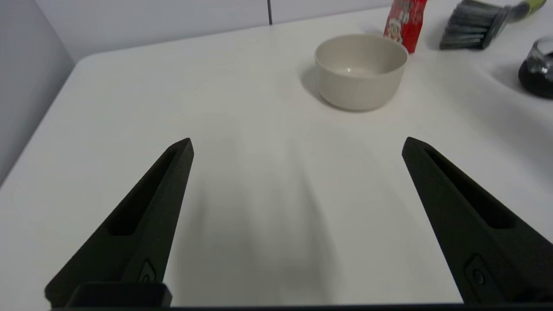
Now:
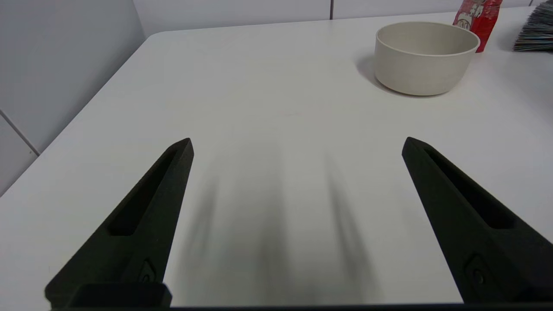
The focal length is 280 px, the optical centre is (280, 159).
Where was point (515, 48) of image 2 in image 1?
[441, 47]
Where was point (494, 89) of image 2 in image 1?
[427, 95]
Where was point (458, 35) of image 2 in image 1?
[389, 49]
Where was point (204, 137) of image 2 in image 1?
hidden
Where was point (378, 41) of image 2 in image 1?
[318, 62]
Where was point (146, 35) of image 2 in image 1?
[74, 60]
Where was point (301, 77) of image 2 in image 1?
[248, 100]
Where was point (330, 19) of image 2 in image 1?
[269, 24]
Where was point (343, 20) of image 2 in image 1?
[283, 25]
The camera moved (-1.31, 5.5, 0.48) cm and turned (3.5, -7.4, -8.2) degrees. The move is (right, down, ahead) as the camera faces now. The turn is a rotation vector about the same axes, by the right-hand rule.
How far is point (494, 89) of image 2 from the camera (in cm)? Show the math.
Match in image 1: (427, 95)
Lens distortion: small
With the camera's turn undone = (427, 95) rotated by (-3.5, 7.4, 8.2) degrees = (482, 134)
Parallax in y = 134 − 89 = 45 px
Pixels from centre = 134 − 159 = -25 px
Depth = (focal length × move down − pixels from centre × move ahead) ÷ parallax = (280 × 5.5 − (-25) × 0.48) ÷ 45 = (1540 − (-12)) ÷ 45 = 1552 ÷ 45 = 34.5 cm
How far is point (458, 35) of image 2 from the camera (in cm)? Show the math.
Match in image 1: (389, 49)
Lens distortion: small
With the camera's turn undone = (389, 49) rotated by (-3.5, 7.4, 8.2) degrees = (445, 82)
Parallax in y = 82 − 35 = 47 px
Pixels from centre = 82 − 159 = -77 px
Depth = (focal length × move down − pixels from centre × move ahead) ÷ parallax = (280 × 5.5 − (-77) × 0.48) ÷ 47 = (1540 − (-36.96)) ÷ 47 = 1576.96 ÷ 47 = 33.6 cm
